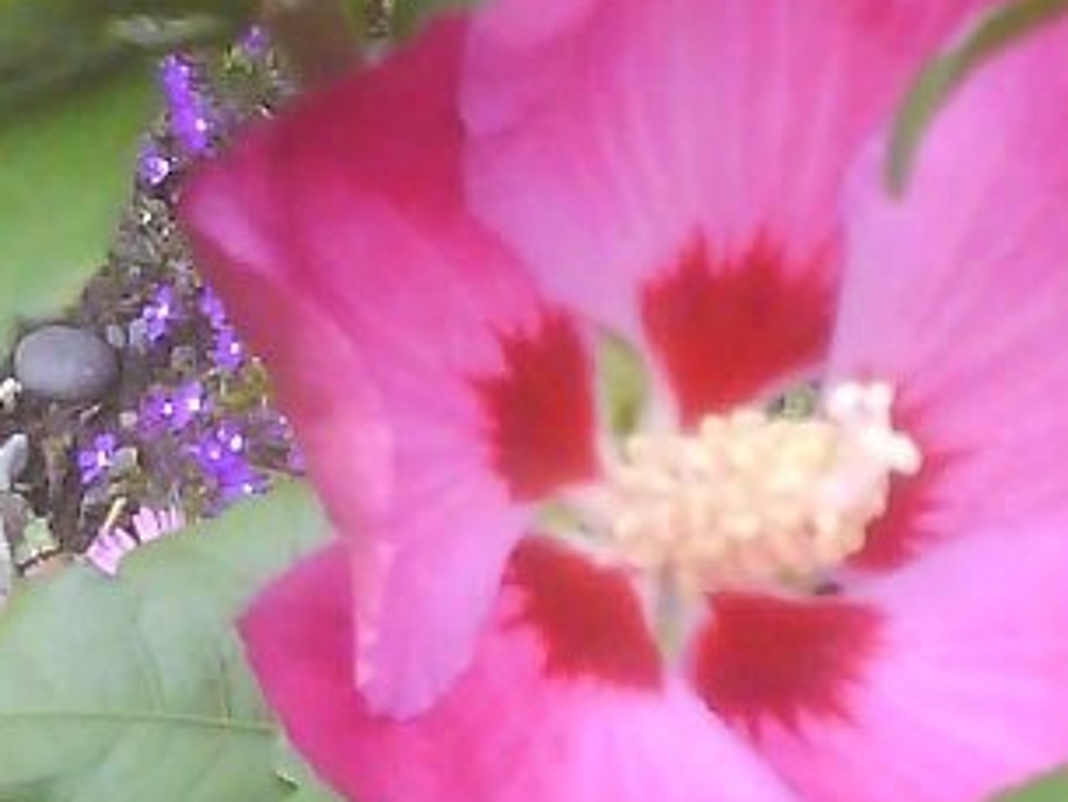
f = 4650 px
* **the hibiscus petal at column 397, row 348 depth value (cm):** 31.2
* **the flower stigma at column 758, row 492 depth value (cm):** 34.0
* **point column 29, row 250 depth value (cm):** 30.1
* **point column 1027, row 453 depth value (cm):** 32.9
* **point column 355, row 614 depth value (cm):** 30.5
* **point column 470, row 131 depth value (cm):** 30.9
